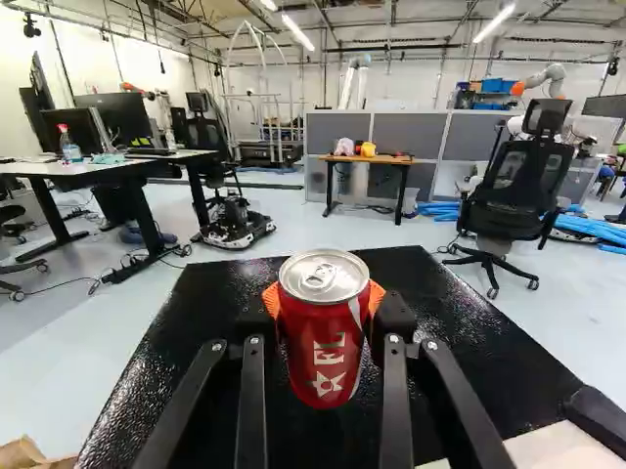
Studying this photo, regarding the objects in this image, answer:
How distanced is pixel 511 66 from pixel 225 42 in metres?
7.77

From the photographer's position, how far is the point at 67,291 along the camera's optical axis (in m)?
1.56

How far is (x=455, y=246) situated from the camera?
6.721ft

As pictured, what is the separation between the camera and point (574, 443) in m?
0.18

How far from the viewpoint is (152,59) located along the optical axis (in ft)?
21.09

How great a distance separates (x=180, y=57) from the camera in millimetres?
7008

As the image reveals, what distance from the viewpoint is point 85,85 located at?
5245 mm

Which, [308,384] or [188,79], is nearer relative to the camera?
[308,384]

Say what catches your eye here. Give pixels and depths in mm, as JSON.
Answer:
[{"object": "wooden table", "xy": [380, 157], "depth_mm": 2579}, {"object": "black office chair", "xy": [519, 191], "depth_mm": 1414}]

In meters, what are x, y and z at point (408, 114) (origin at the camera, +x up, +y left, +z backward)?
(1.504, -0.996, -2.707)

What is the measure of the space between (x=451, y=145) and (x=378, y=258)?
9.919 feet

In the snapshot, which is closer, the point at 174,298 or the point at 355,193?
the point at 174,298

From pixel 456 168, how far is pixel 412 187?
1.808ft

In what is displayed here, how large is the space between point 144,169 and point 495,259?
100.43 inches

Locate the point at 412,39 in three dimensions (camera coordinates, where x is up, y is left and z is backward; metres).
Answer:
(5.428, -2.376, -6.102)

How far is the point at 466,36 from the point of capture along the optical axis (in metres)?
5.85

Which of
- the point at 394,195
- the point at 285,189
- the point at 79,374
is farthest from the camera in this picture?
the point at 285,189

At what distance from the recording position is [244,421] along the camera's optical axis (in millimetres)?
88
